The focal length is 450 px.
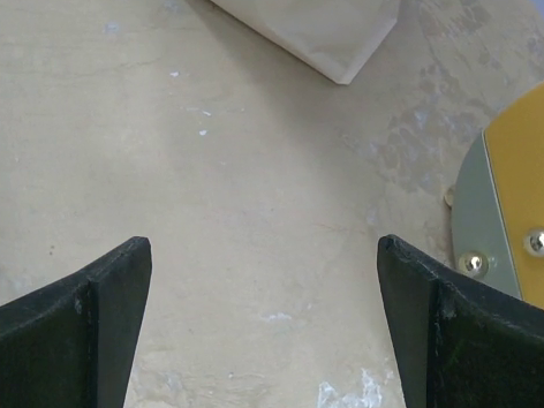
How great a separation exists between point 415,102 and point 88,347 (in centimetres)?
47.1

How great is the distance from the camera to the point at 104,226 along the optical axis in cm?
39.7

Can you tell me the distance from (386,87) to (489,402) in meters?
0.463

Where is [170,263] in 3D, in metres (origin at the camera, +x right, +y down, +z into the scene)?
(-0.089, 0.052, 0.397)

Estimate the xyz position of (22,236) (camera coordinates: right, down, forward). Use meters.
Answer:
(-0.213, 0.028, 0.382)

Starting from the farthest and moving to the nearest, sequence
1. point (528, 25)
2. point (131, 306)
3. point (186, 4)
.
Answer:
point (528, 25) → point (186, 4) → point (131, 306)

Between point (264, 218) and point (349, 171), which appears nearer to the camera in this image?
point (264, 218)

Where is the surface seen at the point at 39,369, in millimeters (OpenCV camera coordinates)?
(-40, 29, 78)

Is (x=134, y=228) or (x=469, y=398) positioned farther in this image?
(x=134, y=228)

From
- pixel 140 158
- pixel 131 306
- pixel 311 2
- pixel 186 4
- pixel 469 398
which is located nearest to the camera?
pixel 469 398

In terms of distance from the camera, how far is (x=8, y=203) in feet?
1.275

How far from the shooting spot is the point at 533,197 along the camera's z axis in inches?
12.86

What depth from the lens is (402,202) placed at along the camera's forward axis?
17.98 inches

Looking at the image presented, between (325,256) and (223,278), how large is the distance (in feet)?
0.319

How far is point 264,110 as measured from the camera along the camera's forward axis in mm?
463

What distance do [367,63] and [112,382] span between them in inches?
18.30

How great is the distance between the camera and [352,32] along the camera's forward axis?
422 millimetres

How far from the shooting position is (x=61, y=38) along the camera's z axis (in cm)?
44.8

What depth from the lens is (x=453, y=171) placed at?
1.573 feet

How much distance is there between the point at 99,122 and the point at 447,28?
0.419 metres

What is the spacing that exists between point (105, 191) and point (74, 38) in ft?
0.559

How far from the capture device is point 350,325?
0.407 m

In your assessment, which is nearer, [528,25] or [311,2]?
[311,2]
